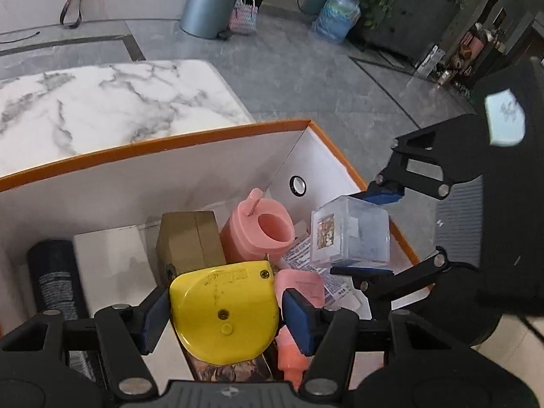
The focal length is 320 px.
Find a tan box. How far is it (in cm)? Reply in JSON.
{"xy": [190, 241], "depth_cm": 24.6}
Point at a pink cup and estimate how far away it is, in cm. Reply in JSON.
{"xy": [262, 232], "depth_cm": 25.7}
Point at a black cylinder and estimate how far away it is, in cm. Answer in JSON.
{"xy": [56, 279], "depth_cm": 21.9}
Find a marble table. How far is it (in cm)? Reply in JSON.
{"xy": [58, 113], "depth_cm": 35.2}
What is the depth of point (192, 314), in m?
0.14
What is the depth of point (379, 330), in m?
0.09
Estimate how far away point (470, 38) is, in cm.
289.7
